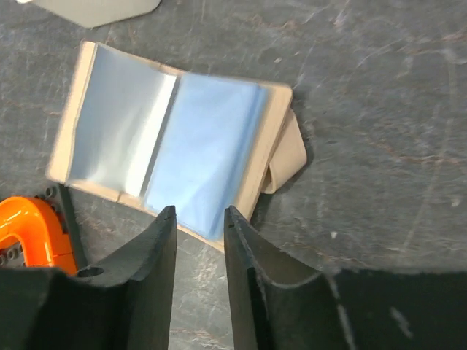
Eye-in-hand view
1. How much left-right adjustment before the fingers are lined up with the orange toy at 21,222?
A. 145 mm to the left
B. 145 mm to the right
A
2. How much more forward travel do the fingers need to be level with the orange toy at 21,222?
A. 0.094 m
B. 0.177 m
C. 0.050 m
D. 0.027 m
C
